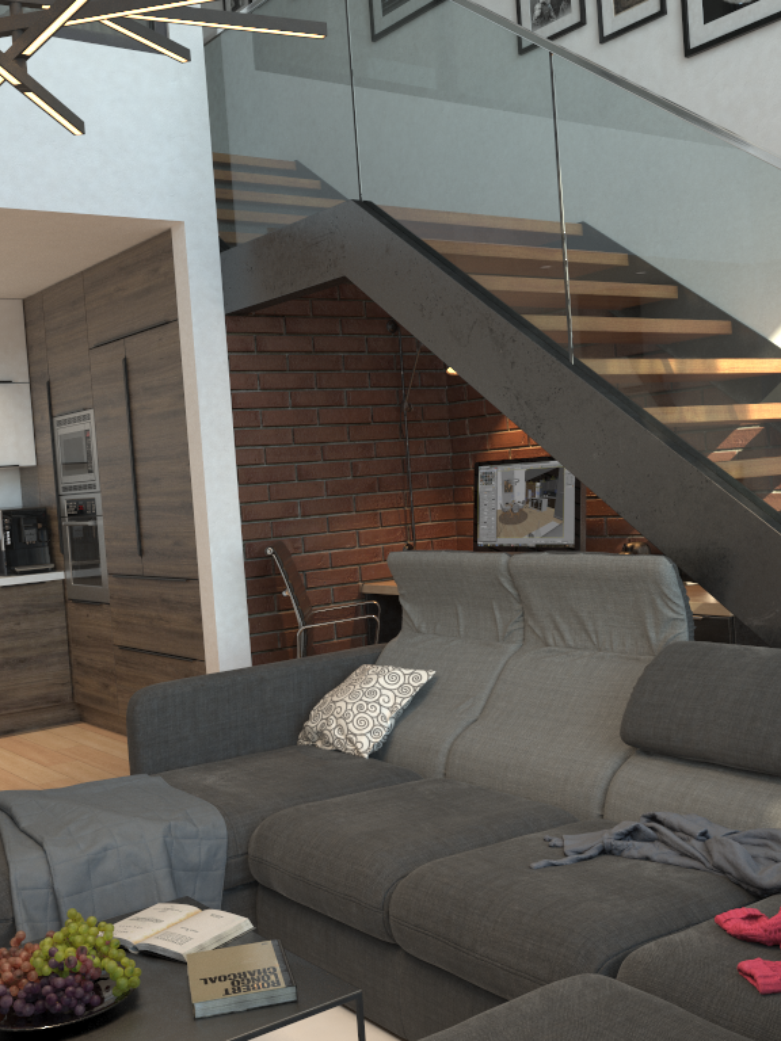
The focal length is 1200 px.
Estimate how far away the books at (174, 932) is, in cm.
244.7
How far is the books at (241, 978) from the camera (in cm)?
217.9
